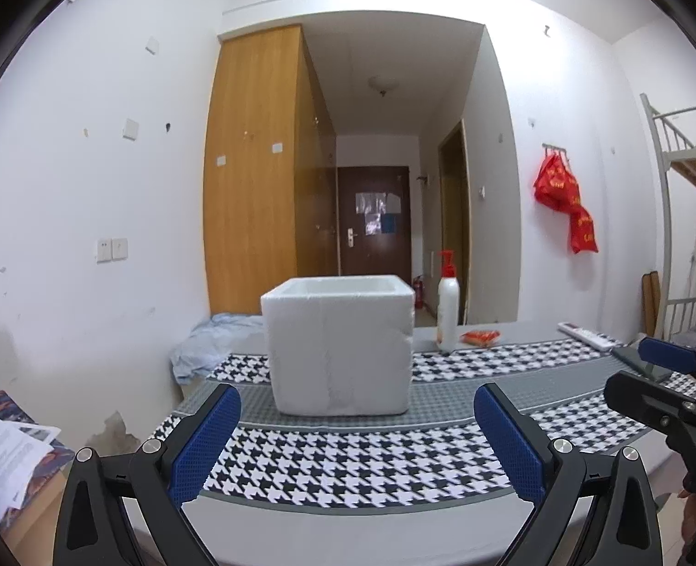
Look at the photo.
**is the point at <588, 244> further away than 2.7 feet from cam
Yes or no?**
Yes.

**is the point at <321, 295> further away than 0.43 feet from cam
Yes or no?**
Yes.

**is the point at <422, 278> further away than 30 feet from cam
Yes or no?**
No.

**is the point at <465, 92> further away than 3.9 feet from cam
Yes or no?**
Yes.

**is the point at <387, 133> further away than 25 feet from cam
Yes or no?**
No.

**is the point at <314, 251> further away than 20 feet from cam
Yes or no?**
No.

